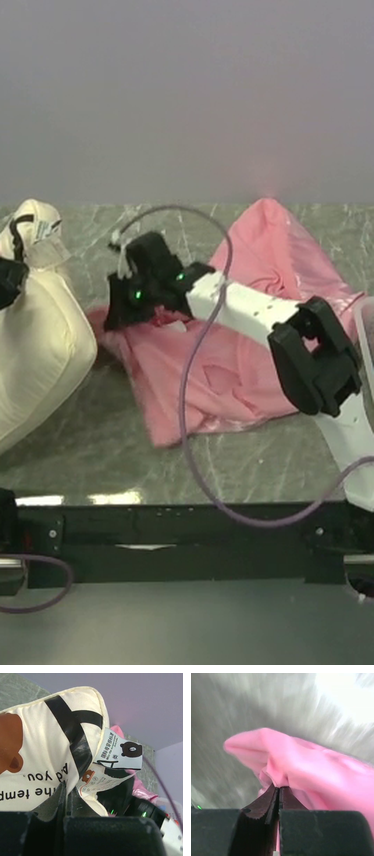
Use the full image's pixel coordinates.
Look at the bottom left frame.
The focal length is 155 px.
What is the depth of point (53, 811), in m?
0.08
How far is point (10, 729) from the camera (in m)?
0.16
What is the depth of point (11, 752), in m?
0.16
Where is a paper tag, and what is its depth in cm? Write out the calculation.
Position in the image: (120, 752)
Edge pixels: (100, 745), (142, 760)
Size in pixels = √((142 - 100)² + (760 - 745)²) = 45 px
Real size ≈ 4.3 cm
Distance = focal length · real size / size in pixels = 155 · 4.3 / 45 = 14.8 cm
